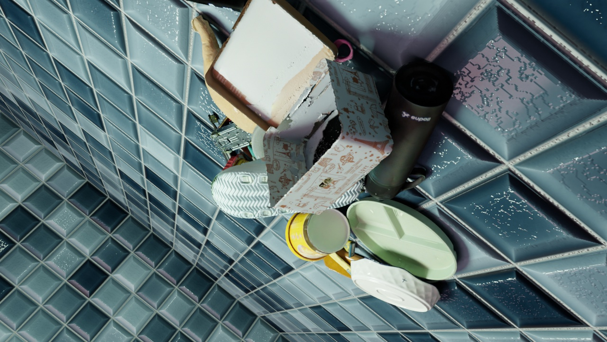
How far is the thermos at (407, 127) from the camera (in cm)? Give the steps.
Edge pixels: (431, 62), (385, 199)
True size across the view ≈ 19.7 cm
Size in the image = √((431 - 385)² + (199 - 62)²) = 145 px
Focal length ≈ 440 px
Distance = focal length × true size / size in the image = 440 × 19.7 / 145 = 59.8 cm
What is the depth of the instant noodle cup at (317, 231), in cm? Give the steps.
Edge pixels: (285, 235), (349, 235)
True size across the view ≈ 13.6 cm
Size in the image = 349 - 285 = 64 px
Distance = focal length × true size / size in the image = 440 × 13.6 / 64 = 93.5 cm
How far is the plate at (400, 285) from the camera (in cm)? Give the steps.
Edge pixels: (350, 269), (438, 300)
True size across the view ≈ 20.5 cm
Size in the image = √((438 - 350)² + (300 - 269)²) = 93 px
Distance = focal length × true size / size in the image = 440 × 20.5 / 93 = 97.0 cm
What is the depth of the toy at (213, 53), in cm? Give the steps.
Edge pixels: (191, 23), (254, 131)
True size across the view ≈ 20.7 cm
Size in the image = √((254 - 191)² + (131 - 23)²) = 125 px
Distance = focal length × true size / size in the image = 440 × 20.7 / 125 = 72.9 cm
